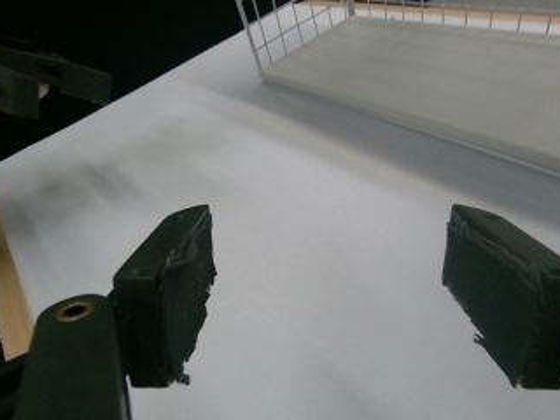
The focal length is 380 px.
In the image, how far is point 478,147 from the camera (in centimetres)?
26.5

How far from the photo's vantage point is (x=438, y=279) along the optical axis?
0.21 m

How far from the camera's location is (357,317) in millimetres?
205

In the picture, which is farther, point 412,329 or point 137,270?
point 412,329

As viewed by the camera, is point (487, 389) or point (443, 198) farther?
point (443, 198)

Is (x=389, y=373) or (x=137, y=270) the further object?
(x=389, y=373)

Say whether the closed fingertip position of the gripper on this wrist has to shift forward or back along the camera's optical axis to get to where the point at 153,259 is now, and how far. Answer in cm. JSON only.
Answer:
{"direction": "back", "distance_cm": 3.7}

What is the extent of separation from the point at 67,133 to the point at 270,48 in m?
0.27

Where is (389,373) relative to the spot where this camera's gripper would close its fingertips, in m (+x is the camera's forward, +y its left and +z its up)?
(0.069, -0.039, -0.072)

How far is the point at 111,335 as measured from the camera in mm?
61

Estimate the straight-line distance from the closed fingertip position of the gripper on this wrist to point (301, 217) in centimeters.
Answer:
15.8

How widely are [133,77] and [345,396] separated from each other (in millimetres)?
1013

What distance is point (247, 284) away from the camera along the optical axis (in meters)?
0.24

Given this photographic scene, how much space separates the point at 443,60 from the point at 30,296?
0.40m

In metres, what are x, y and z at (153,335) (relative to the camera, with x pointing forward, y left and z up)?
(0.071, 0.023, -0.023)

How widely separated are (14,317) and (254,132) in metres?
0.25

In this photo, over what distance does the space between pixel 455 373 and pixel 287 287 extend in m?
0.10

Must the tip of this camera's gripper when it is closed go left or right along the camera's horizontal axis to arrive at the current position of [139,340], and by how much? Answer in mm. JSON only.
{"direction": "left", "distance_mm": 40}

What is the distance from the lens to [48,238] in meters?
0.34

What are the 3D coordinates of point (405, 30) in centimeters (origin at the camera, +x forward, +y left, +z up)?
(40.5, -13.6, 19.5)

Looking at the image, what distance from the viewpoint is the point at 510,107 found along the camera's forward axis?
271mm

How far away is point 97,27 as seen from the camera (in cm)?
90.1

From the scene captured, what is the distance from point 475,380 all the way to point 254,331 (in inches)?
4.50

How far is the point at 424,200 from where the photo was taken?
9.74 inches

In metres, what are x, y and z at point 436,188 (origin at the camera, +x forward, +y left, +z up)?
(0.252, -0.106, 0.015)

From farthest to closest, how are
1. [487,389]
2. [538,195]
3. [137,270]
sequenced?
[538,195]
[487,389]
[137,270]

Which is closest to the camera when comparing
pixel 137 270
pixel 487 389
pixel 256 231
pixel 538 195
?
pixel 137 270
